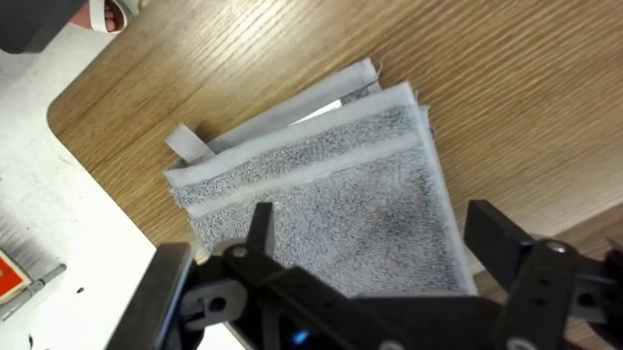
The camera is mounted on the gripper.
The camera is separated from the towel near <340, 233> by 27.8 centimeters.
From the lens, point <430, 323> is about 8.6 centimeters away.
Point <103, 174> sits 28.9 centimeters from the camera.
